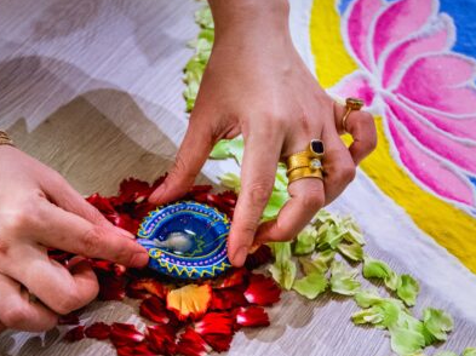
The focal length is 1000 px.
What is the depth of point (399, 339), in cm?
73.4
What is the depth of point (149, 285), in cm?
73.9
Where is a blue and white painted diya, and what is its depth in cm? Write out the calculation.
Location: (187, 240)
Endpoints: (139, 229), (224, 250)
Size in the image = sqrt((224 - 139)^2 + (250 - 229)^2) = 88 px
Actual size ≈ 6.6 cm
Depth = focal length * actual size / size in the image = 1000 * 6.6 / 88 = 75.0 cm
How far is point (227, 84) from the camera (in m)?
0.729
